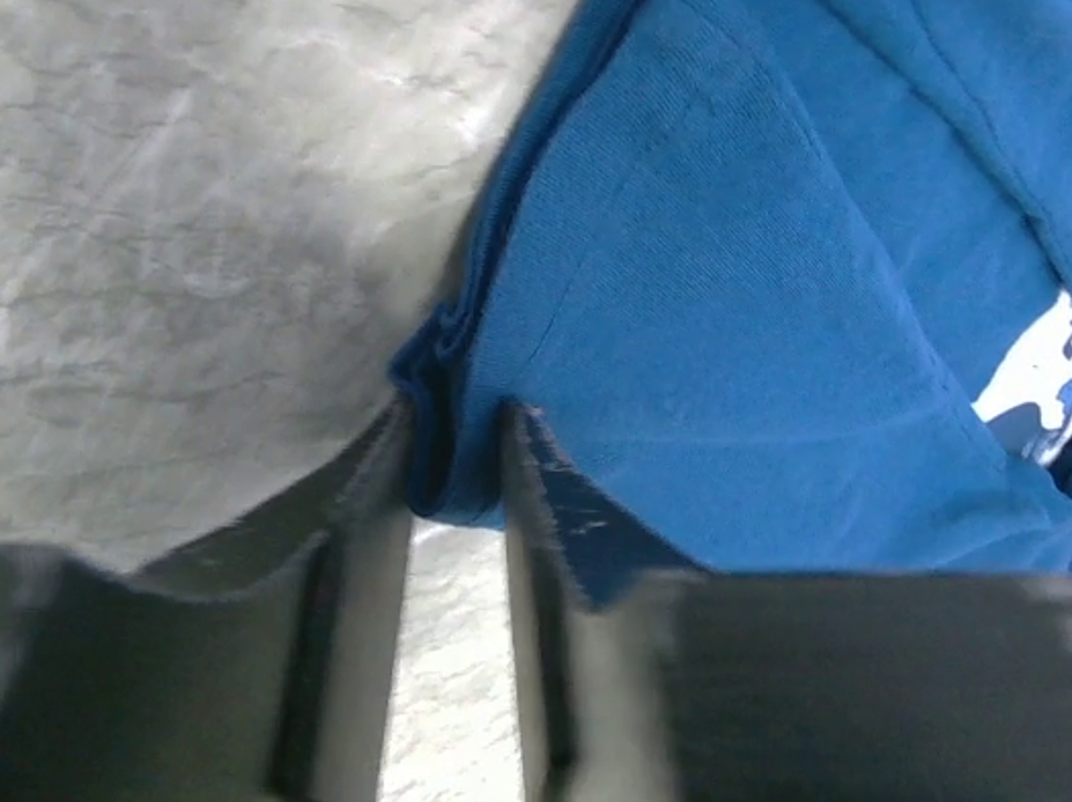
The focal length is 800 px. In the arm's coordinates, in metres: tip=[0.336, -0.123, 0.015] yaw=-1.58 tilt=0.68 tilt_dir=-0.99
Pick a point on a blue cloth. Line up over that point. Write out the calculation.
Blue cloth: pixel (827, 141)
Spot straight below the gripper: (455, 416)
Error right in the image ≈ 0.102 m
Error up in the image ≈ 0.035 m
Image right, in the arm's axes = (cos(yaw), sin(yaw)) = (cos(-1.58), sin(-1.58)) = (-0.009, -1.000)
Image up, in the arm's axes = (-sin(yaw), cos(yaw)) = (1.000, -0.009)
Move = error right · image right + error up · image up = 0.102 · (-0.009, -1.000) + 0.035 · (1.000, -0.009) = (0.034, -0.102) m
Goal = tip + move = (0.336, -0.123) + (0.034, -0.102) = (0.370, -0.225) m
Length of the move = √(0.034² + (-0.102)²) = 0.108 m
Lined up before the move (within 0.02 m)? 0.108 ≥ 0.02, so no
